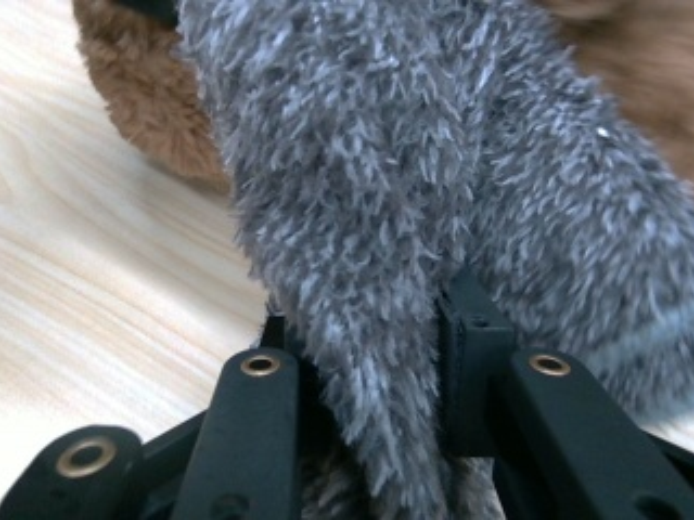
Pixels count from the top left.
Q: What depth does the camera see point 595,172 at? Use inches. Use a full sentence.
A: Point 595,172 sits 3.9 in from the camera.
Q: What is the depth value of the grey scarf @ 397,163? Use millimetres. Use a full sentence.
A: The grey scarf @ 397,163 is at a depth of 80 mm.
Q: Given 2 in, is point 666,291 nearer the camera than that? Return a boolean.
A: False
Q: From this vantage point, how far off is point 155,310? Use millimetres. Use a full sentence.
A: Seen from the camera, point 155,310 lies at a depth of 194 mm.
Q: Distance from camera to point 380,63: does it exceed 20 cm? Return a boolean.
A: False
